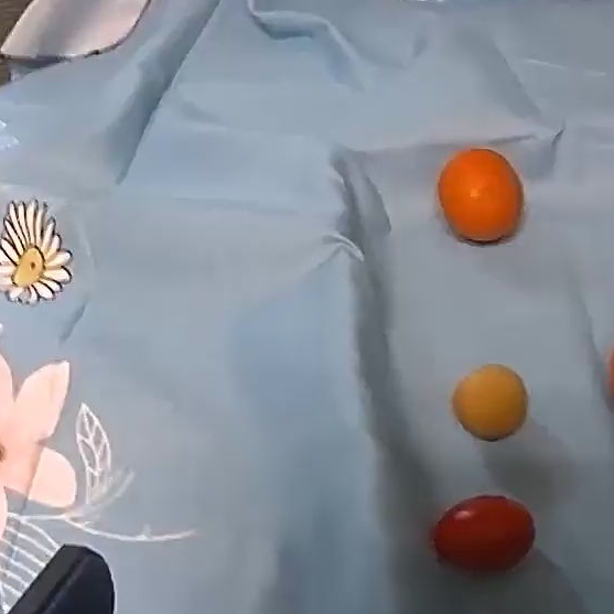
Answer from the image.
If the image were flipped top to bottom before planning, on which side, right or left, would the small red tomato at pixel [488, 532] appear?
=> right
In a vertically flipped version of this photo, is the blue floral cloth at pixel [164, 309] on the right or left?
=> left
